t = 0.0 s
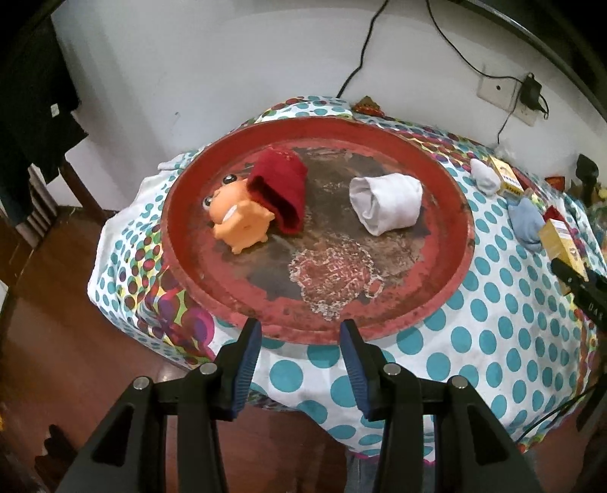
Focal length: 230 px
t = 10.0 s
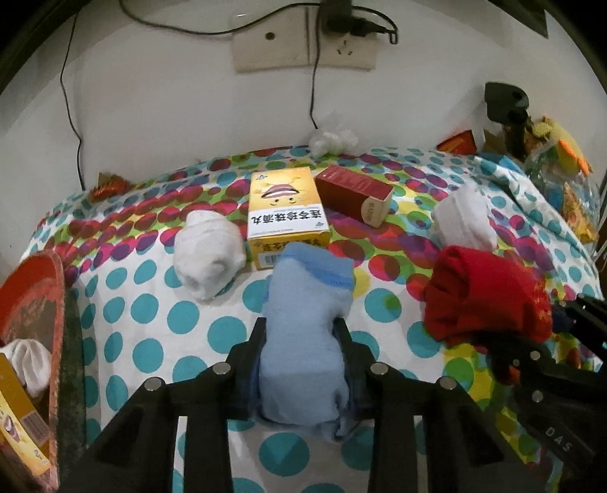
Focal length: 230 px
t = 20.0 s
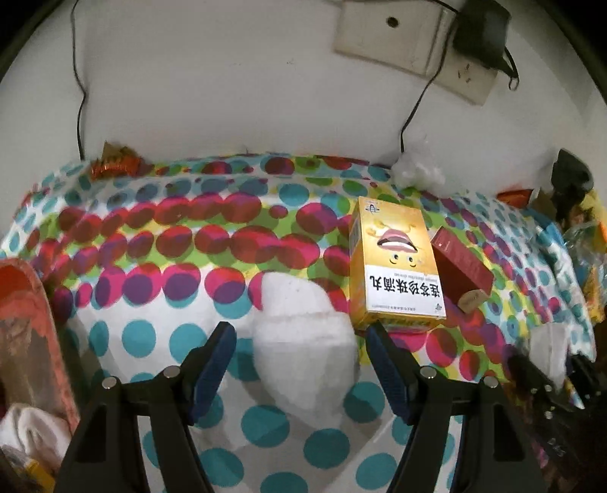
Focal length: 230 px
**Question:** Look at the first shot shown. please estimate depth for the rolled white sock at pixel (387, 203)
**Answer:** 19.0 cm.

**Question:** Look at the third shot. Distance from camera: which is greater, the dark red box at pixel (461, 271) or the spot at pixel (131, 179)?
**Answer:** The spot at pixel (131, 179), by depth.

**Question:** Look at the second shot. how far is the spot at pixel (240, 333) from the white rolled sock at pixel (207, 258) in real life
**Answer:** I get 4.8 cm.

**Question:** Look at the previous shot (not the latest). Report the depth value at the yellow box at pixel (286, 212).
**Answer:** I'd say 15.1 cm.

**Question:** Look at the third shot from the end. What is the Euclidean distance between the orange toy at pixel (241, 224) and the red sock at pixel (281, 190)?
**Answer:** Approximately 4.4 cm.

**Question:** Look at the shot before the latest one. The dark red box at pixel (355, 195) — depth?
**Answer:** Roughly 17.3 cm.

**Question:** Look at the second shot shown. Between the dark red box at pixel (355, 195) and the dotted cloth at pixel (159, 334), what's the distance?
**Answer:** Close to 17.3 cm.

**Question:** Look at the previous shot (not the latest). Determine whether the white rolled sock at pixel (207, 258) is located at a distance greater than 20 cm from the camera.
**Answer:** no

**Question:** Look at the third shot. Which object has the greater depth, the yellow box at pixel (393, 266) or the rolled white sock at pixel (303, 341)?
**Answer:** That's the yellow box.

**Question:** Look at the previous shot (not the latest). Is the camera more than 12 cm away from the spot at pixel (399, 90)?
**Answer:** yes

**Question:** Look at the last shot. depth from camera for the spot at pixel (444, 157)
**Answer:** Roughly 21.6 cm from the viewpoint.

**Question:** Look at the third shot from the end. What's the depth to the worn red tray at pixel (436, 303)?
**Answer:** 14.0 cm.

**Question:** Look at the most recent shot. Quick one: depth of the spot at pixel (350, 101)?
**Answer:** It's roughly 17.3 cm from the lens.

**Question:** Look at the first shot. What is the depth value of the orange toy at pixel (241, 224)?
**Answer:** Maybe 18.4 cm.

